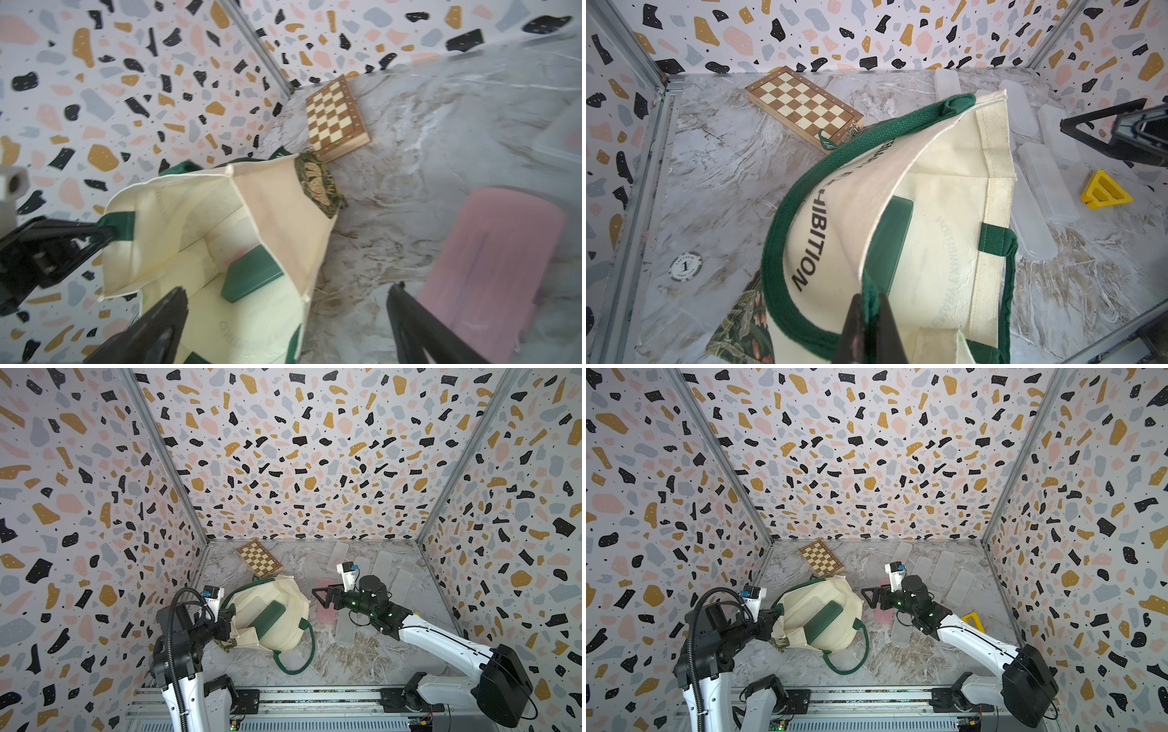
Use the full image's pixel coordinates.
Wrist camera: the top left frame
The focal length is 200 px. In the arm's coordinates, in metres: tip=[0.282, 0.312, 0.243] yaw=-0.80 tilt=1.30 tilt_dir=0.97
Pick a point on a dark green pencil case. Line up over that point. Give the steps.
Dark green pencil case: pixel (252, 273)
Spot straight below the gripper: (404, 354)
Offset right in the picture ≈ -0.203 m
Offset up in the picture ≈ 0.109 m
Picture right, in the arm's axes = (cos(yaw), sin(yaw)) = (cos(-0.80), sin(-0.80)) = (0.697, -0.717)
Picture up, in the arm's axes = (-sin(yaw), cos(yaw)) = (0.717, 0.697)
Move = offset right * picture right + offset up * picture up = -0.203 * (0.697, -0.717) + 0.109 * (0.717, 0.697) = (-0.063, 0.222) m
Target = tip + move = (0.282, 0.312) + (-0.063, 0.222) = (0.219, 0.534) m
Length of the move = sqrt((-0.063)^2 + 0.222^2) = 0.231 m
Lined up already (within 0.02 m)? 0.231 >= 0.02, so no
